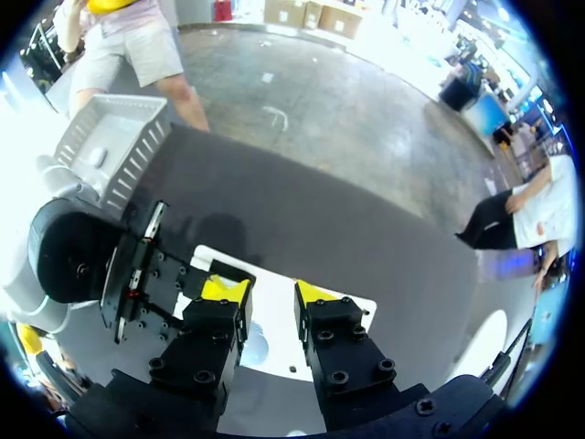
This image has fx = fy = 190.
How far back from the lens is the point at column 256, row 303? 25.0 cm
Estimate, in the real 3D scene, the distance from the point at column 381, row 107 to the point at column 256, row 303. 182.7 cm
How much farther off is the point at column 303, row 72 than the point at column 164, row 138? 113.5 cm
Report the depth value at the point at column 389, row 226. 30.2 cm
